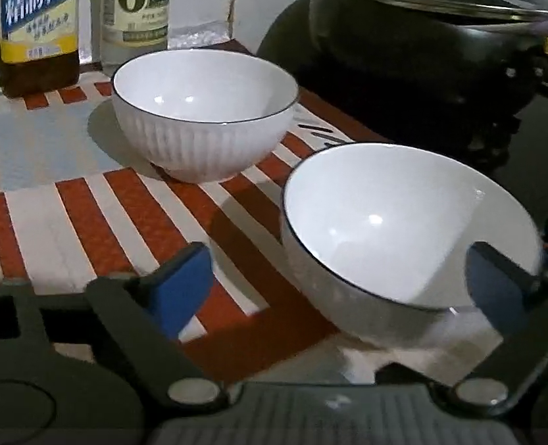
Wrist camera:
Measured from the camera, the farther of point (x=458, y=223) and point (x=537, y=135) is point (x=537, y=135).
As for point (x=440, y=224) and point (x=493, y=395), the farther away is point (x=440, y=224).
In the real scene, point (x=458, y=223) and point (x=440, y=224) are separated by 10 millimetres, point to point.
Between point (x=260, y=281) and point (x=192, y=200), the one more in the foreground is point (x=260, y=281).
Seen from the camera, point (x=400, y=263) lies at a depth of 254 millimetres.
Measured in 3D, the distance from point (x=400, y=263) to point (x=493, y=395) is 196 millimetres.
